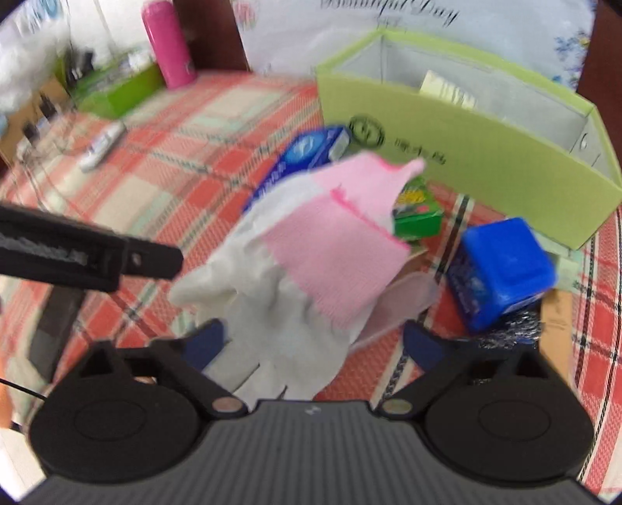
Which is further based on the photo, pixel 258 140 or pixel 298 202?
pixel 258 140

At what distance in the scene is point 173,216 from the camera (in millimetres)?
262

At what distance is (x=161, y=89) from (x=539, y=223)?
63.6 centimetres

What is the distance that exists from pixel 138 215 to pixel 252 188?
13.3 cm

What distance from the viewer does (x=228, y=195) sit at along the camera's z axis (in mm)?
265

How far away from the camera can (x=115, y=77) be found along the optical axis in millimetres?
434

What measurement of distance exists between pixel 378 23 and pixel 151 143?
33.8 cm

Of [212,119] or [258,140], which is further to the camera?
[212,119]

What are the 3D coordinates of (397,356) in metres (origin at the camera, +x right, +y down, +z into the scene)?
(0.056, 0.068, 0.175)

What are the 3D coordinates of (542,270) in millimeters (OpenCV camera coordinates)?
(140, 10, 134)

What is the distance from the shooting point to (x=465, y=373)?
0.068 meters

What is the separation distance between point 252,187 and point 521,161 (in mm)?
231

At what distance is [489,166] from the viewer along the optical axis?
18.3 cm

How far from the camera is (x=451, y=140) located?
18.7 cm

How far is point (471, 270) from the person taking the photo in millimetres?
155

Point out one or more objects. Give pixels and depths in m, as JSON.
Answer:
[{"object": "small green packet", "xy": [418, 212], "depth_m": 0.170}, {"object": "steel scourer", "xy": [513, 332], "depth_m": 0.140}, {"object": "blue plastic tub", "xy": [502, 272], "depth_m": 0.139}]

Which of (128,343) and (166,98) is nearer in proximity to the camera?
(128,343)

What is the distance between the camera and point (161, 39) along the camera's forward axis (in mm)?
349
